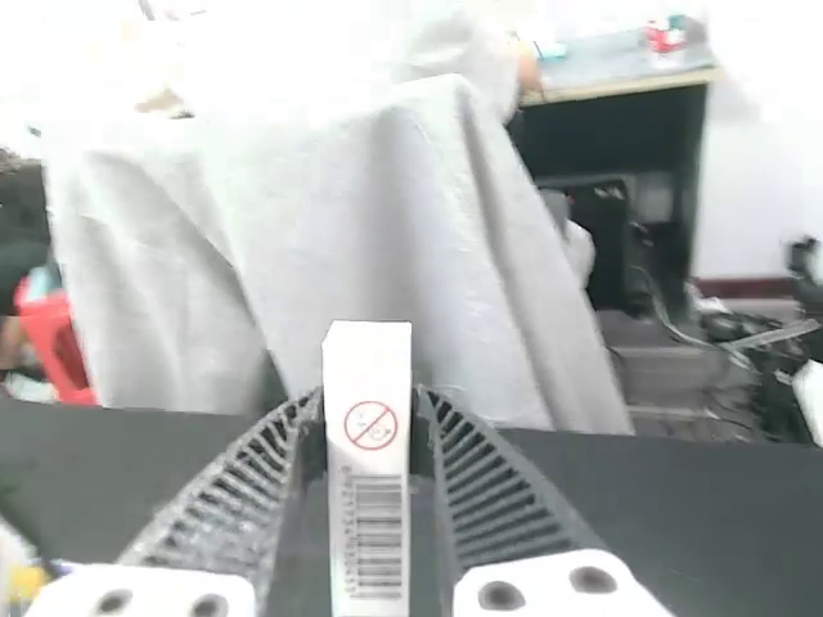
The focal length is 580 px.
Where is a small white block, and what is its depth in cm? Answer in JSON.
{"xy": [369, 373], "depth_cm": 11.9}
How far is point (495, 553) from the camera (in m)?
0.08
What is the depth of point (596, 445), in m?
0.41
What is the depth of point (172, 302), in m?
0.59
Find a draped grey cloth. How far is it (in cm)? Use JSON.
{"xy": [323, 219], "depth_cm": 52.2}
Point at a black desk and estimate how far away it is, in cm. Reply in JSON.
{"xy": [720, 516], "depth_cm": 35.0}
